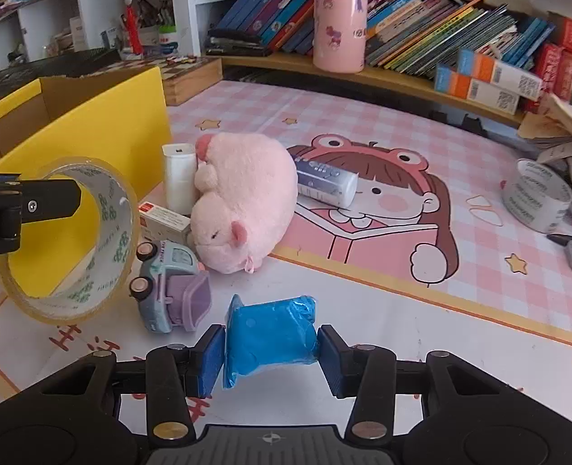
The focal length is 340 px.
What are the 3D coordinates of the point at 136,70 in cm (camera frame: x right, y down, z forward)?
(-14.4, -16.1, 28.1)

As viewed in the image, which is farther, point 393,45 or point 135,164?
point 393,45

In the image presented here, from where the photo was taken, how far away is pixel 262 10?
0.547 m

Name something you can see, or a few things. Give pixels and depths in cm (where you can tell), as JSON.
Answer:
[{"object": "white charger", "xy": [178, 178], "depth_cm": 24.7}, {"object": "small carton", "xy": [162, 221], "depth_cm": 24.6}, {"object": "tape roll", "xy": [537, 194], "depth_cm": 27.4}, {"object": "pink plush pig", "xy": [241, 205], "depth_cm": 22.0}, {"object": "bench", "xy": [372, 101]}, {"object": "blue packet", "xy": [268, 336], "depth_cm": 12.7}]

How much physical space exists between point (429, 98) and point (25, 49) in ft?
4.281

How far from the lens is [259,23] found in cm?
56.7

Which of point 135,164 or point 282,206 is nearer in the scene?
point 282,206

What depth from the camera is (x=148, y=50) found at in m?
0.731

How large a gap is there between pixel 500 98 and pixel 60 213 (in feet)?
1.897

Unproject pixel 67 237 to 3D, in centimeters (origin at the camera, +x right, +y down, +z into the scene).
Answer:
(-17.5, 0.2, 23.0)

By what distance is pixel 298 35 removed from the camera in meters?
0.557

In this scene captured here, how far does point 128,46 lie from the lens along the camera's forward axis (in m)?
0.756

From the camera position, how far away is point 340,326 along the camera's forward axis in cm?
21.5

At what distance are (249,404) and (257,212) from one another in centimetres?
12.1

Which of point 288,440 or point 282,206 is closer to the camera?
point 288,440

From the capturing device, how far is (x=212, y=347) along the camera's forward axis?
107mm

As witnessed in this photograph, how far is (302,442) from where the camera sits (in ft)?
0.168

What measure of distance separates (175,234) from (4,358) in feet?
0.572
